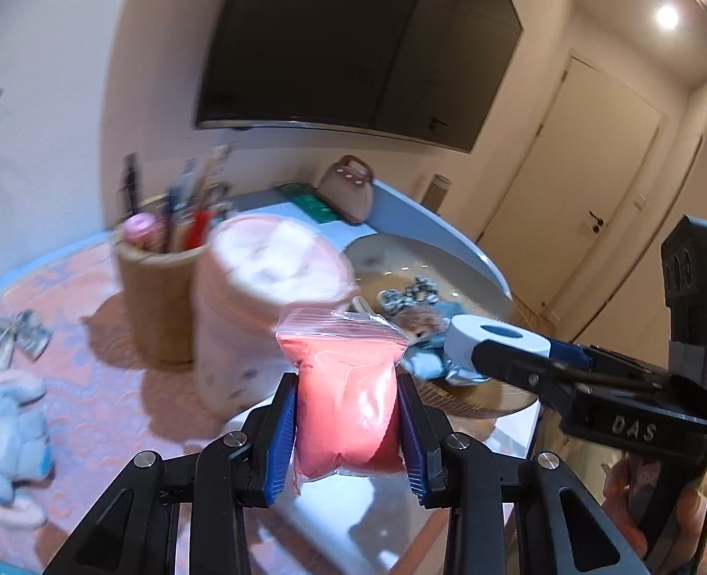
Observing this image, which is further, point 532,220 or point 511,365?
point 532,220

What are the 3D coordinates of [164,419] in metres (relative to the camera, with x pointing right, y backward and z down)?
(-0.146, -0.190, 0.101)

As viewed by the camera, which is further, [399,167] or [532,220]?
[532,220]

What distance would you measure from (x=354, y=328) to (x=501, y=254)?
2.568 m

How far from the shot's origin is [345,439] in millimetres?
92

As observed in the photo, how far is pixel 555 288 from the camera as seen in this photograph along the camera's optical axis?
2.100 metres

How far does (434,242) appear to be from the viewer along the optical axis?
50.7 cm

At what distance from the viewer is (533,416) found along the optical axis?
13.27 inches

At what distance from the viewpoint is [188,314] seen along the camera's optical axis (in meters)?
0.193

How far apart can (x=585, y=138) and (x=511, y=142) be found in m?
0.730

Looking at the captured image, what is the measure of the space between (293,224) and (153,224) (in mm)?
92

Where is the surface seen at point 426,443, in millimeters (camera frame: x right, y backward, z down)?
(20, -74, 42)

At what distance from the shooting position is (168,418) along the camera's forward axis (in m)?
0.192

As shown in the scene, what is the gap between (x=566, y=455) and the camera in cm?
69.8

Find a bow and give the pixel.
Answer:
(23, 336)

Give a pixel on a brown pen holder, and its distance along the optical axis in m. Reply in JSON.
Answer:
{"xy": [157, 288], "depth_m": 0.168}

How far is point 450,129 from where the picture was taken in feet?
2.395

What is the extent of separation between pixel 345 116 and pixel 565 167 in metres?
2.162

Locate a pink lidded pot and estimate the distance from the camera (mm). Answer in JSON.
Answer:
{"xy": [257, 314], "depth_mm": 128}

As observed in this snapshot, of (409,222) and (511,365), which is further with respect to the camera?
(409,222)

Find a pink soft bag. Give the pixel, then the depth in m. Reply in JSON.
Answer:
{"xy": [346, 399], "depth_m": 0.100}
